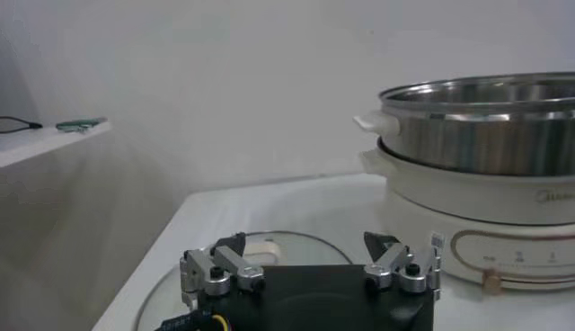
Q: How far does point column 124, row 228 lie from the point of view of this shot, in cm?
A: 77.5cm
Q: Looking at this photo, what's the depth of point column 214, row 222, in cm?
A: 57.7cm
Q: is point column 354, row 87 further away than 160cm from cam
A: No
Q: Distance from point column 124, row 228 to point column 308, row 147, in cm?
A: 52.8cm
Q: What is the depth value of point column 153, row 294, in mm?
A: 396mm
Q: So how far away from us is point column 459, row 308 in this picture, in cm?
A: 32.5cm
